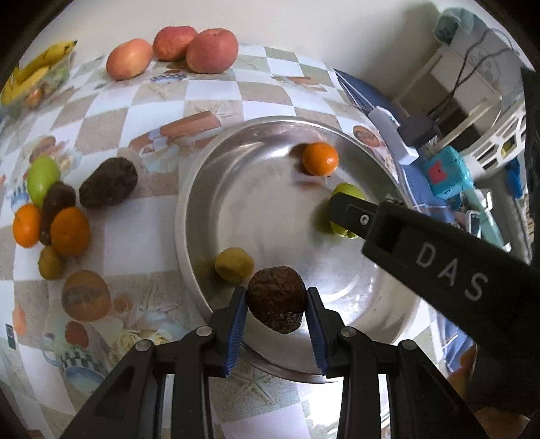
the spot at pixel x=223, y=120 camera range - 187mm
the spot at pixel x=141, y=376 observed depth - 48mm
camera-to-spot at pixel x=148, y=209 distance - 143mm
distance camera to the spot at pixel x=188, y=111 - 178mm
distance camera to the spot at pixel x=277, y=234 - 172mm
